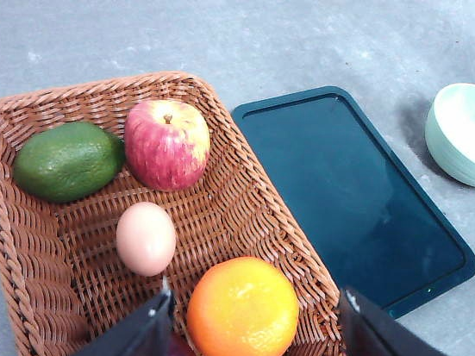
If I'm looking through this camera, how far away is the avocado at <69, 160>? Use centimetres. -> Its depth is about 29 cm.
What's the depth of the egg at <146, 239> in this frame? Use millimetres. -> 287 mm, roughly.
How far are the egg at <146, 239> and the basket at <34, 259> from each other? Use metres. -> Just about 0.07 m.
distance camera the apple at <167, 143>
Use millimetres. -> Its depth is about 302 mm.
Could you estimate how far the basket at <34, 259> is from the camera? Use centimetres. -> That's 26 cm.
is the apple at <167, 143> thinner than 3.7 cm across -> nope
